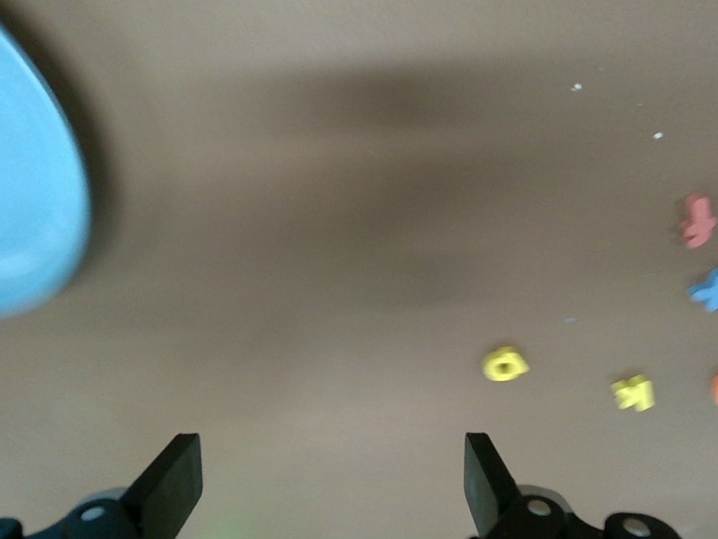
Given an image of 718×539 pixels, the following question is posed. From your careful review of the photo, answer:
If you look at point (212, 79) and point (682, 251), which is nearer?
point (212, 79)

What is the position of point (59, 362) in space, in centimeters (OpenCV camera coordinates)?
(-21.4, 6.7, 31.7)

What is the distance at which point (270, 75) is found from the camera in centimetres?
22.8

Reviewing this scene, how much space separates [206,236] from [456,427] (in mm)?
245

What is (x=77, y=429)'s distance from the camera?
13.86 inches

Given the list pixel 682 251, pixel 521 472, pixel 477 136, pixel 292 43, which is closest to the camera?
pixel 292 43

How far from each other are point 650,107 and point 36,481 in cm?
53.2

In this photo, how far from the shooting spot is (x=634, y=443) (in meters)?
0.38

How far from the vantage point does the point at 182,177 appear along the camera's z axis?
9.94 inches

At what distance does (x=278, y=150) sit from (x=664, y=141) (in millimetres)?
217

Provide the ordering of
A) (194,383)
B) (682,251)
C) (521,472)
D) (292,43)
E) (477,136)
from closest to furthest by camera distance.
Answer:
(292,43) → (477,136) → (682,251) → (194,383) → (521,472)

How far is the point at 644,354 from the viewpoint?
0.33 metres

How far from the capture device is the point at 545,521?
0.323 feet

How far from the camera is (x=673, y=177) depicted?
260mm

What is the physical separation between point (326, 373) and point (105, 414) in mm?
177

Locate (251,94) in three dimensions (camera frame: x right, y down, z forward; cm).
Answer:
(-5.6, -9.1, 23.2)

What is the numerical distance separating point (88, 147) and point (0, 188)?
0.178 feet

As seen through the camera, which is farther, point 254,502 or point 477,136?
point 254,502

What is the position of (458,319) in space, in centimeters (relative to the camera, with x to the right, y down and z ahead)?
(6.9, 3.4, 30.7)

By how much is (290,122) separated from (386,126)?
0.169ft

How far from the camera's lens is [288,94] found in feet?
0.76

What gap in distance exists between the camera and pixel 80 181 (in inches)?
9.13
